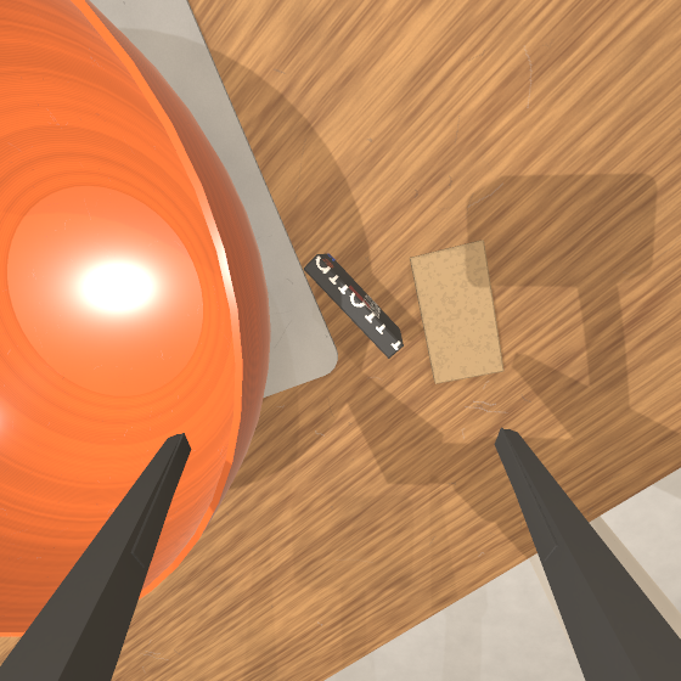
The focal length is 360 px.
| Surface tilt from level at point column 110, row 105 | 45° |
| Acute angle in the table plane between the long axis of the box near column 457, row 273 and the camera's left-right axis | 76° |
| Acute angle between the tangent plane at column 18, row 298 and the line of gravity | 90° |
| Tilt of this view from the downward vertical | 15° |
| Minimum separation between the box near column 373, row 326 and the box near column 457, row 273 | 1.2 centimeters |
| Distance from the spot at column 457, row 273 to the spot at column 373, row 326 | 5.4 centimeters |
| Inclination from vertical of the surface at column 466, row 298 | 90° |
